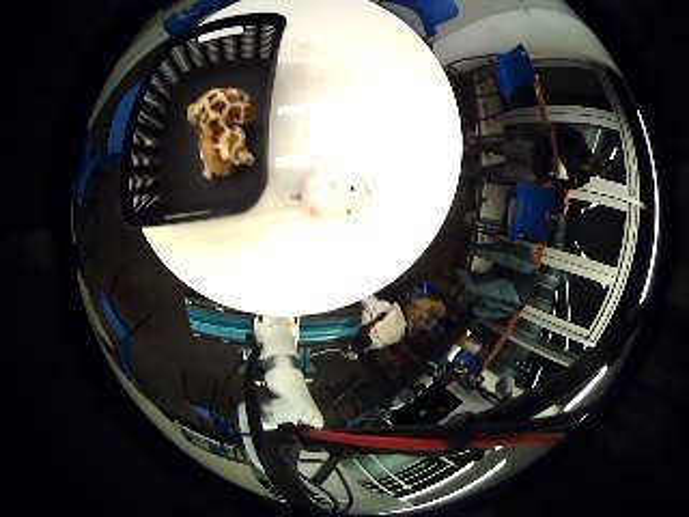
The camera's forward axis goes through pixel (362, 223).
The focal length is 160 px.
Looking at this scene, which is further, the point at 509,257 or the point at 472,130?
the point at 472,130

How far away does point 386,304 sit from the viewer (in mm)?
1184

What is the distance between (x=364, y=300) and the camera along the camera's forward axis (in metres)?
1.21

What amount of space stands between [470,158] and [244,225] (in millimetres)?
2291

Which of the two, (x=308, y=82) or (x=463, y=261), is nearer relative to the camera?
(x=308, y=82)

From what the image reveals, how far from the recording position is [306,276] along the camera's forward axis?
358 mm

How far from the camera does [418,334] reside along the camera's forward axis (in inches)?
53.26

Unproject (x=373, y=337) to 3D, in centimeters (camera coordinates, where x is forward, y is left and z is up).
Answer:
(113.1, -5.3, -96.8)

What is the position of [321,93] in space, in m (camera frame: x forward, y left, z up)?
(0.300, 0.104, 0.288)

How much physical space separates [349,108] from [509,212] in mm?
1544

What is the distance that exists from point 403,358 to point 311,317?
143.4 centimetres

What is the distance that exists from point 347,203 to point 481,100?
9.928ft

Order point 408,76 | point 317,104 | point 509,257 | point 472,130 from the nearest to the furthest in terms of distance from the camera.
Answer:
point 317,104, point 408,76, point 509,257, point 472,130

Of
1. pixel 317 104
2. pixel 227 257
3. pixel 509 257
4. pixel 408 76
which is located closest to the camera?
pixel 227 257

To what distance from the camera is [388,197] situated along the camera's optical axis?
0.43 meters

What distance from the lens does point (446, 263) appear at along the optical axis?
76.65 inches

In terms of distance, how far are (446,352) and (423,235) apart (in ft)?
2.81

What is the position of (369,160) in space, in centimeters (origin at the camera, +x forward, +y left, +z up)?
(38.6, -0.5, 14.7)

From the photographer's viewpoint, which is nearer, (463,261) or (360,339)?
(360,339)

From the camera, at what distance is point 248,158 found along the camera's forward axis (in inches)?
8.88

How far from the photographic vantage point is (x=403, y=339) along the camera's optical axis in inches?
55.82

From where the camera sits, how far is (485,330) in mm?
2063

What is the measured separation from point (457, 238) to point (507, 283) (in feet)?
3.40
